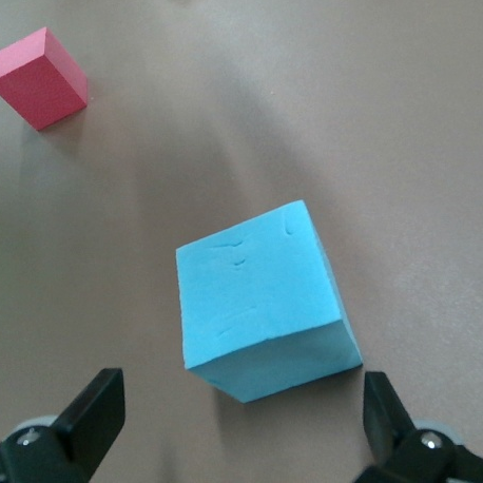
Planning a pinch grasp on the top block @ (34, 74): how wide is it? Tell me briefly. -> Best guess: 7.9 cm.
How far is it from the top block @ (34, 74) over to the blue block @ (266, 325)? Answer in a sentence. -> It comes to 36.1 cm.
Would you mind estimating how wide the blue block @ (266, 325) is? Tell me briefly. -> roughly 6.5 cm
